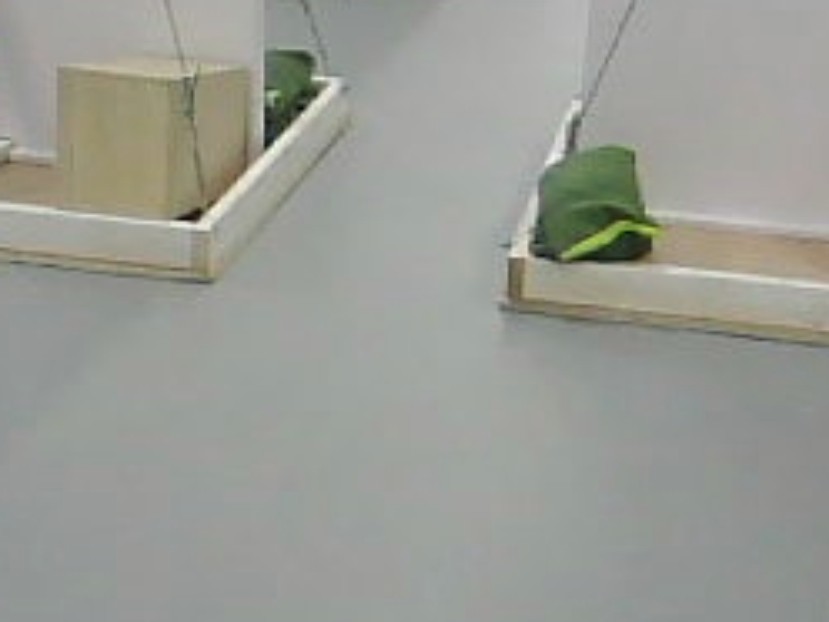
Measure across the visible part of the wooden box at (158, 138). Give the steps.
True size ≈ 27.3 cm
Opposite edges: (158, 61), (158, 219)
Size in pixels = 219 − 61 = 158 px
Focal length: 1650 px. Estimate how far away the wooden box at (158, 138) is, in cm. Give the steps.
Distance from the camera = focal length × true size ÷ size in pixels = 1650 × 27.3 ÷ 158 = 285.1 cm
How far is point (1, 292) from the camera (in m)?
2.75
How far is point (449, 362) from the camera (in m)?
2.58
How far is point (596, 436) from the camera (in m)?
2.36
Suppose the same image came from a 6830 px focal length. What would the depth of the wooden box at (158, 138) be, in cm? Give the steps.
Distance from the camera = focal length × true size ÷ size in pixels = 6830 × 27.3 ÷ 158 = 1180.1 cm
